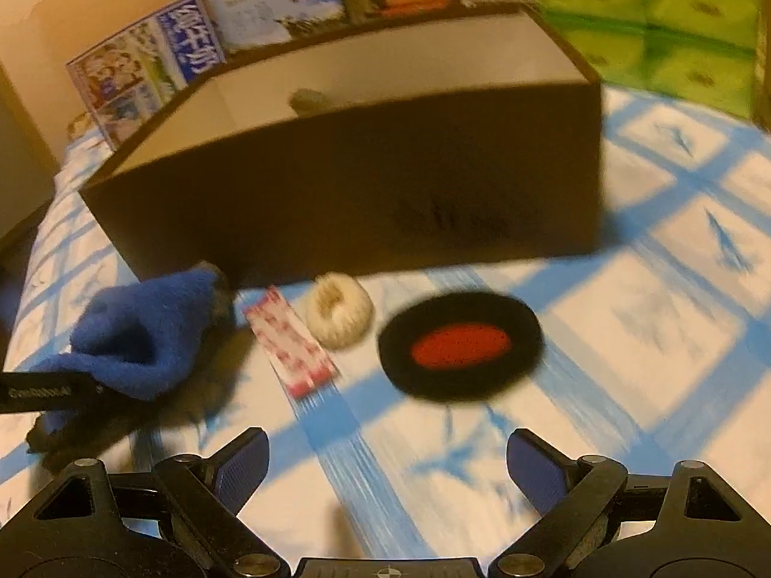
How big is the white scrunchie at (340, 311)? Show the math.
True span ≈ 4.3 cm
Opposite edges: (312, 335), (362, 286)
Apparent span = sqrt((362 - 312)^2 + (335 - 286)^2) = 70 px
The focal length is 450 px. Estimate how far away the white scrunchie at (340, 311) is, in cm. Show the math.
Distance = focal length * true span / apparent span = 450 * 4.3 / 70 = 27.6 cm
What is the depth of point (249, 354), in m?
0.279
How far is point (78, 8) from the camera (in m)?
0.932
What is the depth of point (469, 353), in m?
0.230
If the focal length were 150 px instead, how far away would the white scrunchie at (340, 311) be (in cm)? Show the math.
Distance = focal length * true span / apparent span = 150 * 4.3 / 70 = 9.2 cm
